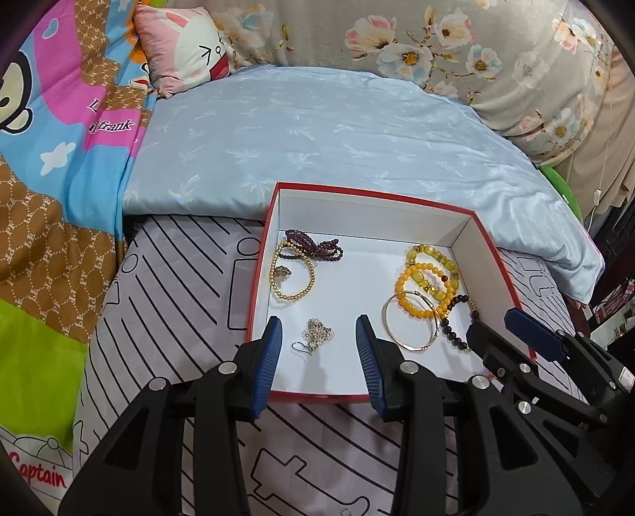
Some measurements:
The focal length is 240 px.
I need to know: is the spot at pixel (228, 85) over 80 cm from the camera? no
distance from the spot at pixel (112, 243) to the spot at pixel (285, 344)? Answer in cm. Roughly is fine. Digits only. 24
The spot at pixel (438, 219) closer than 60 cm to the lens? yes
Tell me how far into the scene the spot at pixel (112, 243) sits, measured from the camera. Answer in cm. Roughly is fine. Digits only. 22
